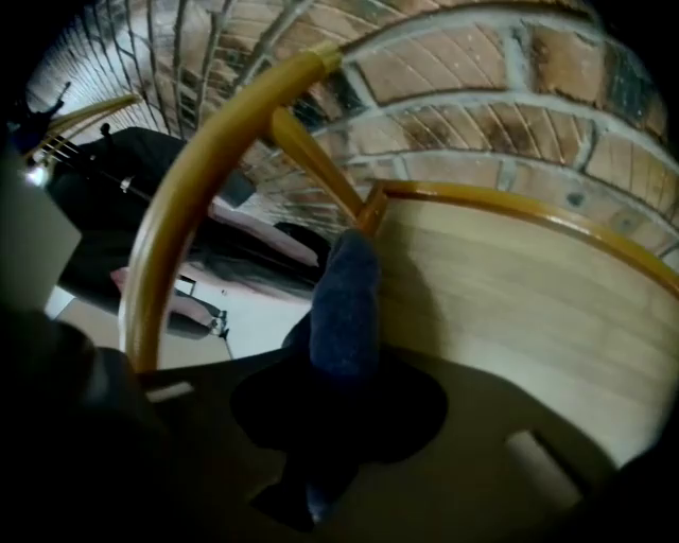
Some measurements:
the blue cloth seen at (345, 301) depth value ... 0.074 m
the surface at (334, 334) depth value ... 0.069 m
the surface at (385, 123) depth value ... 0.126 m
the surface at (318, 221) depth value ... 0.572 m
the surface at (361, 192) depth value ... 0.273 m
